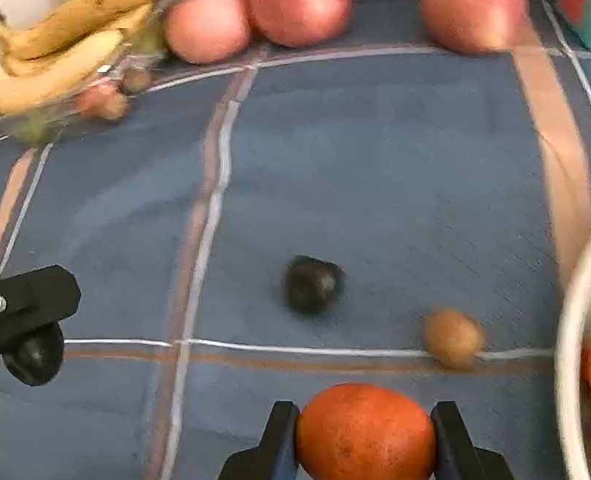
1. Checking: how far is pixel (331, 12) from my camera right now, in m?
Approximately 0.310 m
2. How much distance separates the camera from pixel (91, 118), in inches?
Approximately 14.4 in
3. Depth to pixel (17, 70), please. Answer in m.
Approximately 0.360 m
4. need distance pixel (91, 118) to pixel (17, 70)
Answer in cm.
Approximately 11.1 cm
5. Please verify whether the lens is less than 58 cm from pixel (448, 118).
Yes
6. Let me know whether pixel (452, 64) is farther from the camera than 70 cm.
No
